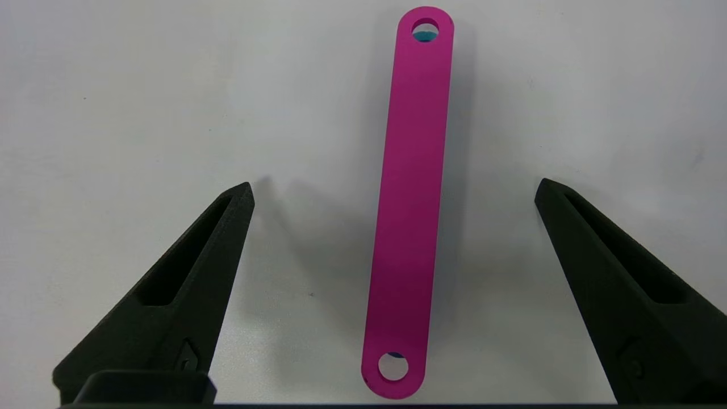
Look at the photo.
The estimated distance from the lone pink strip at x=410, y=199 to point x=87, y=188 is 13.1 centimeters.
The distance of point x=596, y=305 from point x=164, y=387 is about 9.6 centimeters.
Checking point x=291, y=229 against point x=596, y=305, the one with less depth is point x=596, y=305.
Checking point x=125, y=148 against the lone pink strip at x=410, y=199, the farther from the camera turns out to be point x=125, y=148.
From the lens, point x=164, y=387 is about 6.0 centimeters away.
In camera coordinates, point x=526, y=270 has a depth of 13.1 centimeters.
